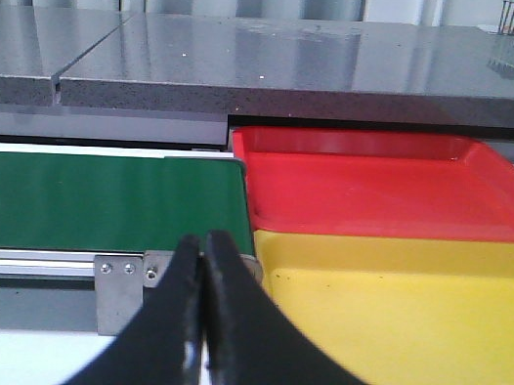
gap fingertips the yellow tray at (405, 311)	32.1 cm
